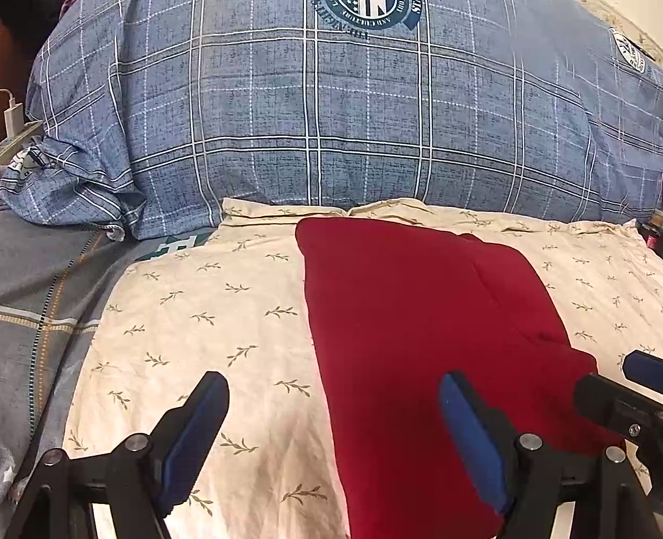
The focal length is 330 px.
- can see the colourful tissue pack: 0.
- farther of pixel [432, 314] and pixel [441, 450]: Pixel [432, 314].
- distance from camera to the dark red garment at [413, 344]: 7 inches.
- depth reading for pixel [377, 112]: 15 inches.
